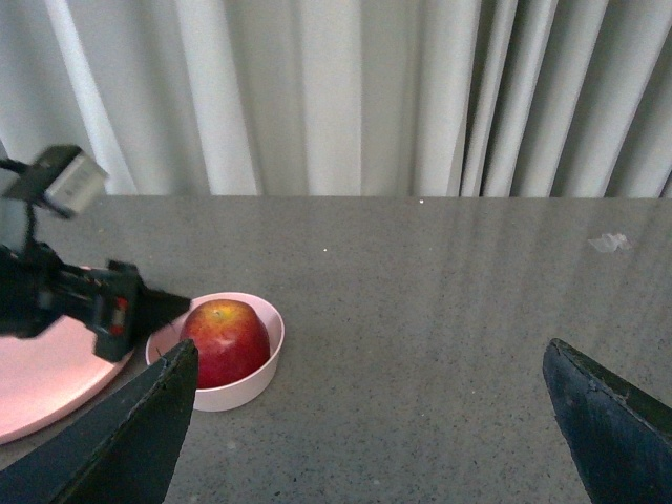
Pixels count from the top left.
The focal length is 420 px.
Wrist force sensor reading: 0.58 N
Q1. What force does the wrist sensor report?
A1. 0.58 N

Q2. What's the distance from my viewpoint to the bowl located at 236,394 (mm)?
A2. 346

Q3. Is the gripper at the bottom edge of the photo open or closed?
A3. The gripper is open.

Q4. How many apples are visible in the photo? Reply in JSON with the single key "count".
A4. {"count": 1}

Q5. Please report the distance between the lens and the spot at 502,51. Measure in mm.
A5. 558

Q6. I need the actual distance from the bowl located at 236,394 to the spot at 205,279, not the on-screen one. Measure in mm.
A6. 210

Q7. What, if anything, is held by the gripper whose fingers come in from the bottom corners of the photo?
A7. nothing

